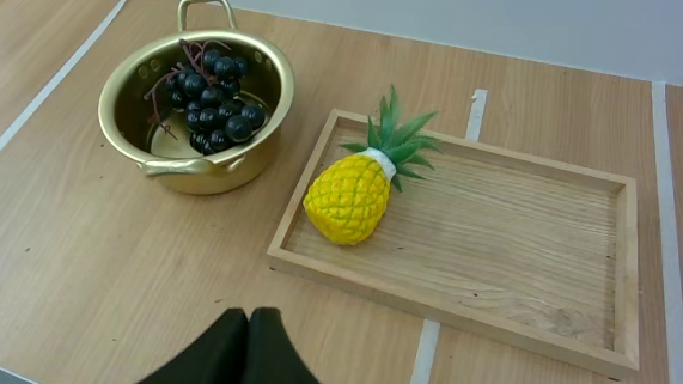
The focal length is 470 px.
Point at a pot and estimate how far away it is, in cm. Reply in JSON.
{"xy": [165, 159], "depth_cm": 33.8}
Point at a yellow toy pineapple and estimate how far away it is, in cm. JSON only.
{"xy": [346, 199], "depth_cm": 33.0}
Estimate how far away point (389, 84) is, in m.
0.48
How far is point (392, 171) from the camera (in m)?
0.36
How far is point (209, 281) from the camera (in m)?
0.37
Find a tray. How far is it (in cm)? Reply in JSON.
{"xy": [511, 249], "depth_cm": 36.3}
